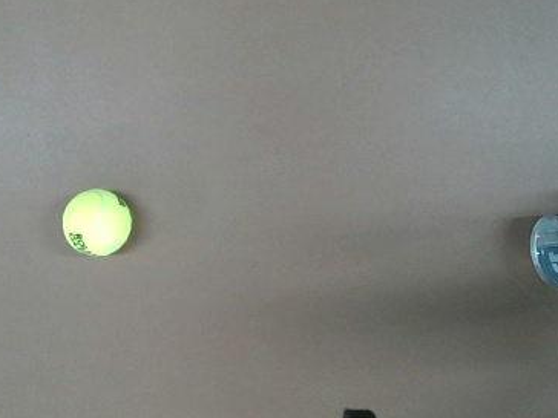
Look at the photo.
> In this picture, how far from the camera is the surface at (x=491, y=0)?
64.7 cm
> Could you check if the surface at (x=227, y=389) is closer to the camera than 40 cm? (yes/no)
no
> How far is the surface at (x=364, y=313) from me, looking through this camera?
65.6 cm
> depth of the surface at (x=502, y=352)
67.8 cm
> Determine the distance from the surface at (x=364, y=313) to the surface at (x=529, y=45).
32.9 cm
